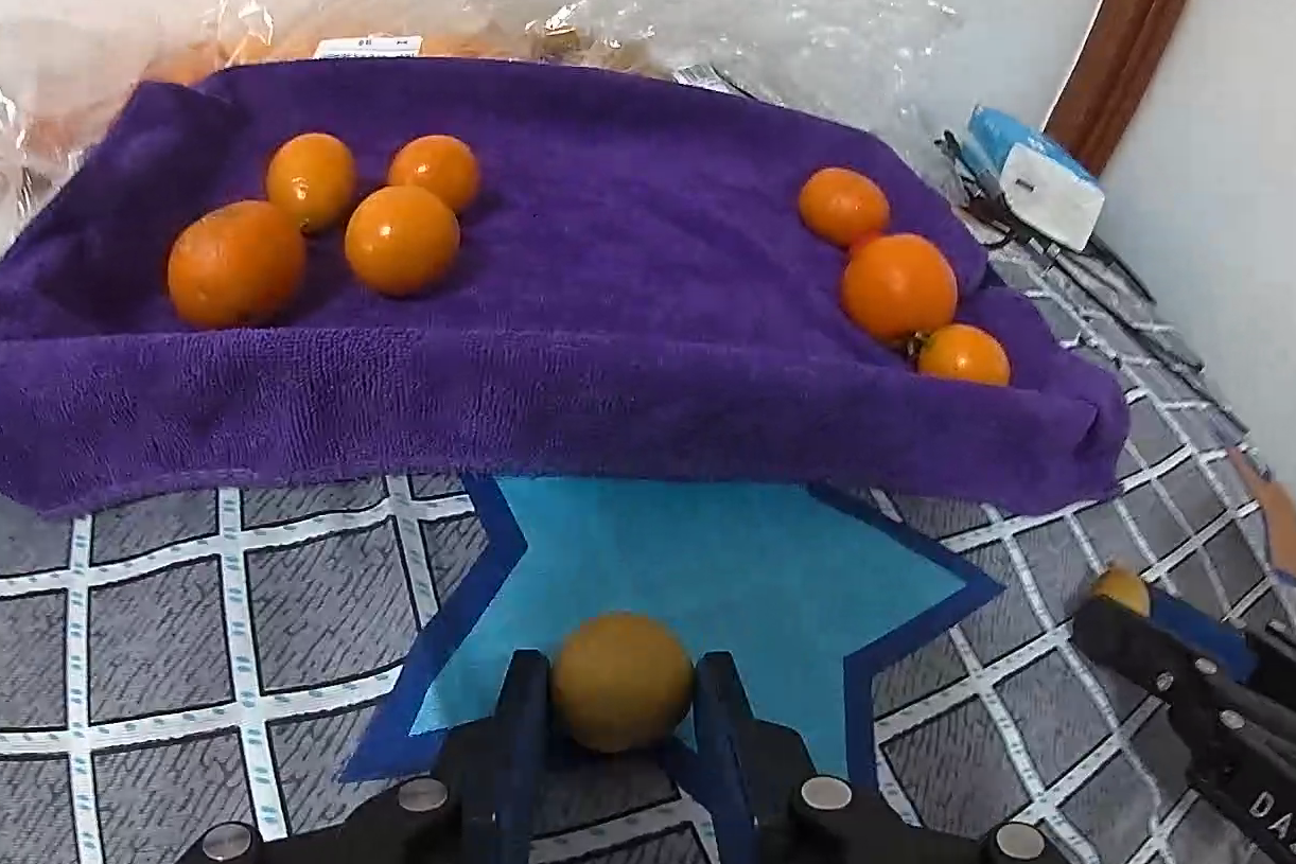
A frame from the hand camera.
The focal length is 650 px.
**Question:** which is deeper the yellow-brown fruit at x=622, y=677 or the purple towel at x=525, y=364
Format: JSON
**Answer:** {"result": "purple towel"}

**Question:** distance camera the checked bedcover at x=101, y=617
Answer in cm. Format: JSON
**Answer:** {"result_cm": 10.8}

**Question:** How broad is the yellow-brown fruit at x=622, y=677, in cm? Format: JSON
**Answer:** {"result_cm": 2.6}

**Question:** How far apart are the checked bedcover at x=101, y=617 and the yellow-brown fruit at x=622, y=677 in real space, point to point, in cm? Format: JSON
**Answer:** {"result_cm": 11.5}

